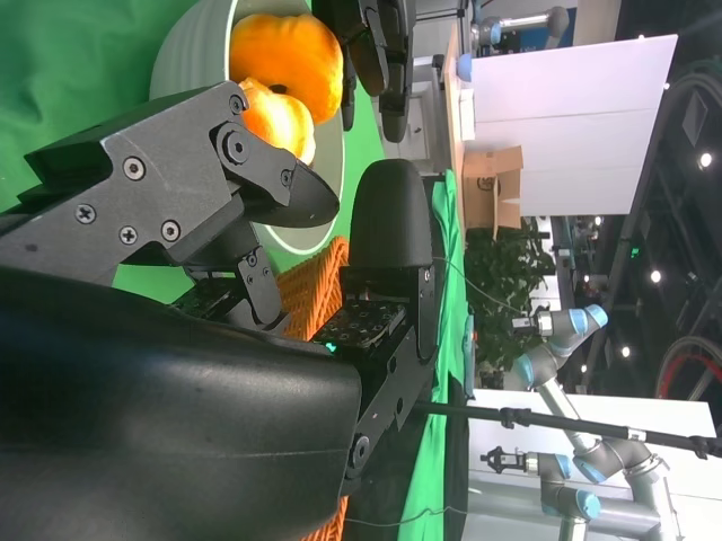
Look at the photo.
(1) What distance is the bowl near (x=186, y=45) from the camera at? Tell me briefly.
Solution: The camera sees the bowl near (x=186, y=45) at a depth of 26.0 centimetres.
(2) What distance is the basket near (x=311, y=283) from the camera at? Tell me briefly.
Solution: The camera sees the basket near (x=311, y=283) at a depth of 40.1 centimetres.
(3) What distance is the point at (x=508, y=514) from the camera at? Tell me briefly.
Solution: The camera sees the point at (x=508, y=514) at a depth of 153.3 centimetres.
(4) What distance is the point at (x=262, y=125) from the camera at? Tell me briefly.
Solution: The camera sees the point at (x=262, y=125) at a depth of 27.8 centimetres.
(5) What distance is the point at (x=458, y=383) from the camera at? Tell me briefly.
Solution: The camera sees the point at (x=458, y=383) at a depth of 129.3 centimetres.
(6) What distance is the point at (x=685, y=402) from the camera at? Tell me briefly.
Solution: The camera sees the point at (x=685, y=402) at a depth of 182.6 centimetres.
